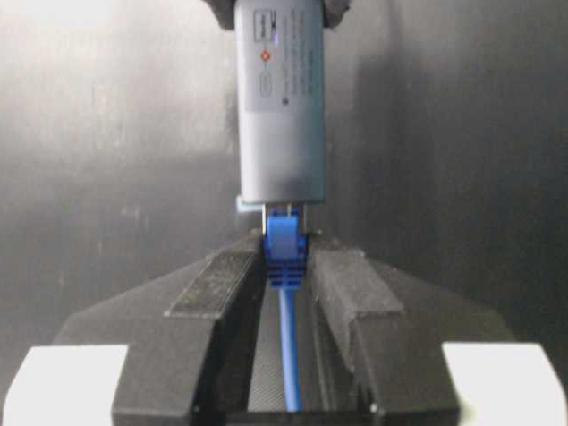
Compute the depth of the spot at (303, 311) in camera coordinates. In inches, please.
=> approx. 9.1 inches
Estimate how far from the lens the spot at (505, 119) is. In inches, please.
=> approx. 9.5 inches
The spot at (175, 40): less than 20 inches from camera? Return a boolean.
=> true
